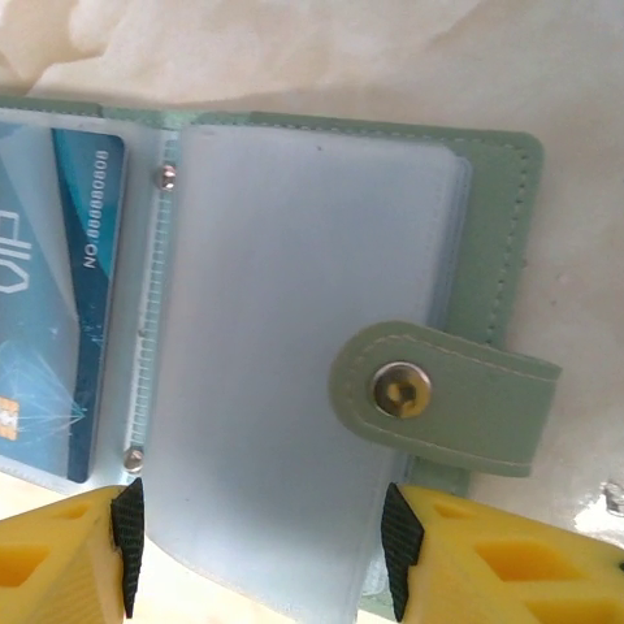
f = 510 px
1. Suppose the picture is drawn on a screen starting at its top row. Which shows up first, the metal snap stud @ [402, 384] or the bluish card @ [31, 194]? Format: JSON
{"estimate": "the bluish card"}
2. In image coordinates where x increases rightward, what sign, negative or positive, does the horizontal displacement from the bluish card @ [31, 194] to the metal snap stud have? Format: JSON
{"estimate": "positive"}
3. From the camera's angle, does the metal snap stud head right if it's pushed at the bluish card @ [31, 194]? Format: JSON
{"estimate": "no"}
